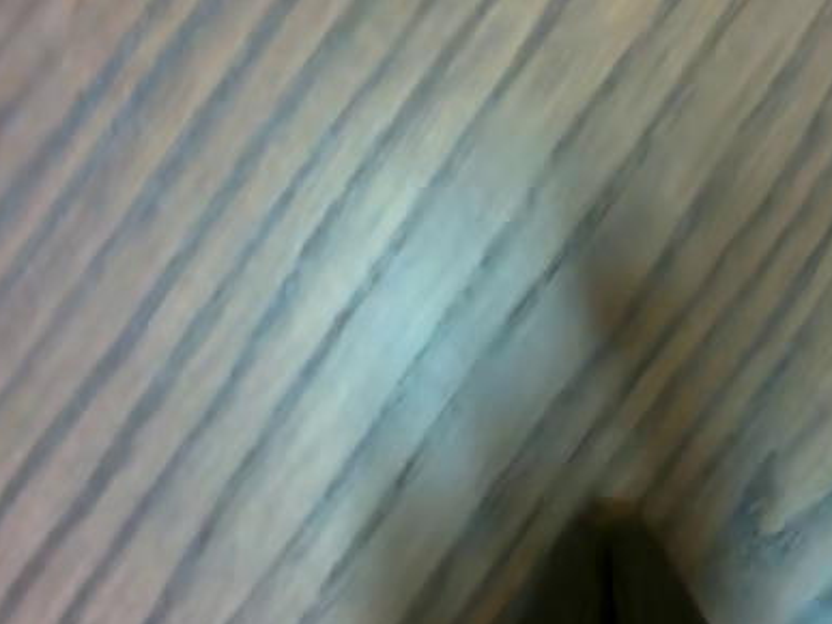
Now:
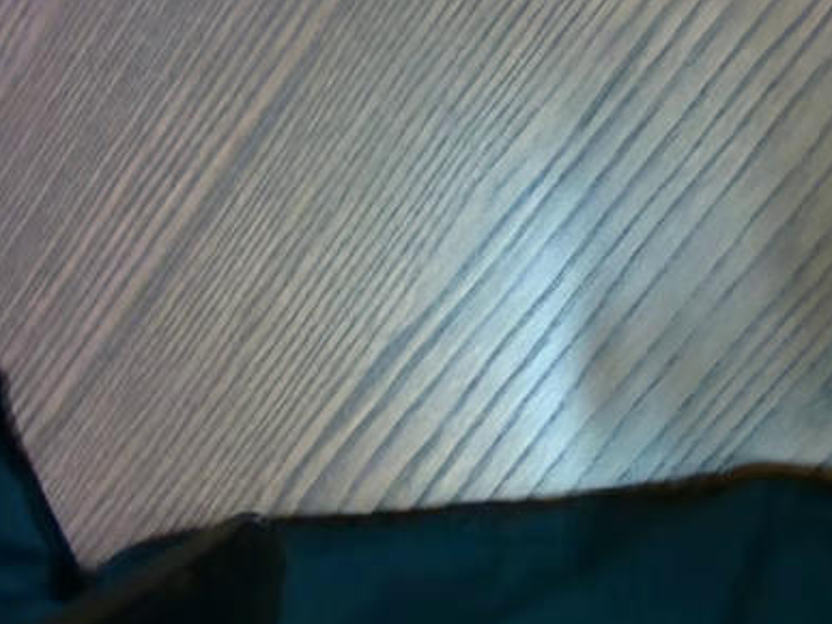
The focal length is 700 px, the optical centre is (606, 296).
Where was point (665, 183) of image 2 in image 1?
[365, 89]
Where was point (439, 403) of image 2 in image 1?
out of view
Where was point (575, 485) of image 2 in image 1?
out of view
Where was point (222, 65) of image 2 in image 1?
out of view
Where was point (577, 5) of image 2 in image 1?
out of view
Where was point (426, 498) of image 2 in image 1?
out of view
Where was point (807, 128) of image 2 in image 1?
out of view
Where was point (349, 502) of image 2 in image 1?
out of view
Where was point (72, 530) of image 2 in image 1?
out of view
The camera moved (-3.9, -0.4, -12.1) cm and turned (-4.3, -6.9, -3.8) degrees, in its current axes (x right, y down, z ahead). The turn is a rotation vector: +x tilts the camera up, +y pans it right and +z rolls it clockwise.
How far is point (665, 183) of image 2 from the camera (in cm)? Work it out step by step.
Same point in image 1: (365, 89)
Lens distortion: small
Corrected for the turn = (365, 89) rotated by (4.3, 6.9, 3.8) degrees = (467, 25)
Shift in x = 467 - 665 = -198 px
Pixels from centre = 467 - 606 = -139 px
Depth = (focal length * move right - pixels from centre * move ahead) / shift = (700 * (-3.9) - (-139) * (-12.1)) / (-198) = (-2730 - 1681.9) / (-198) = -4411.9 / (-198) = 22.3 cm
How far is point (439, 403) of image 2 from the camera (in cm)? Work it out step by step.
Same point in image 1: out of view, so can't triangulate
Estimated depth ≈ 24.0 cm
